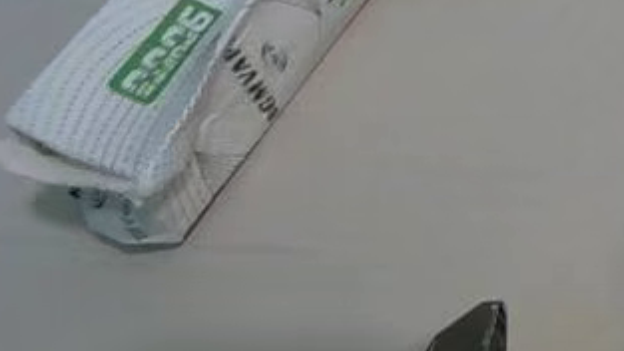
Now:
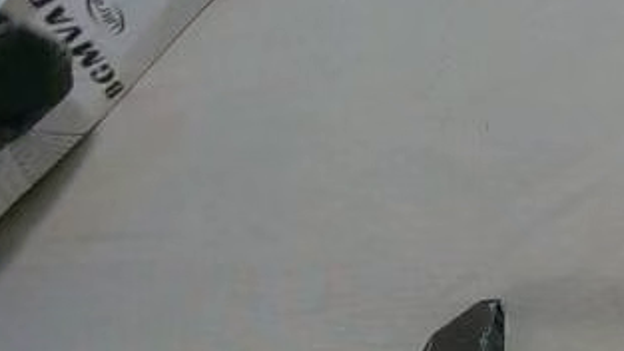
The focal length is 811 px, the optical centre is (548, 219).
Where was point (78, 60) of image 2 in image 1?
[251, 97]
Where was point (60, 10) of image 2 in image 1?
[243, 60]
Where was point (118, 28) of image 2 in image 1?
[282, 68]
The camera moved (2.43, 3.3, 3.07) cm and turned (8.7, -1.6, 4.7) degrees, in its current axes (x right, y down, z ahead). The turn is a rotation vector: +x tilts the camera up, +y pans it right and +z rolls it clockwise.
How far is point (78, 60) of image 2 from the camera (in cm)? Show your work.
Match in image 1: (251, 97)
Lens distortion: small
Corrected for the turn = (251, 97) rotated by (-8.7, 1.6, -4.7) degrees = (275, 245)
Disparity in x = 275 − 78 = 197 px
Pixels from centre = 275 − 548 = -273 px
Depth = (focal length × move right − pixels from centre × move ahead) ÷ disparity = (811 × 2.43 − (-273) × 3.07) ÷ 197 = (1970.73 − (-838.11)) ÷ 197 = 2808.84 ÷ 197 = 14.3 cm
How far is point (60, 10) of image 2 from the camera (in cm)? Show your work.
Match in image 1: (243, 60)
Lens distortion: small
Corrected for the turn = (243, 60) rotated by (-8.7, 1.6, -4.7) degrees = (266, 210)
Disparity in x = 266 − 60 = 206 px
Pixels from centre = 266 − 548 = -282 px
Depth = (focal length × move right − pixels from centre × move ahead) ÷ disparity = (811 × 2.43 − (-282) × 3.07) ÷ 206 = (1970.73 − (-865.74)) ÷ 206 = 2836.47 ÷ 206 = 13.8 cm
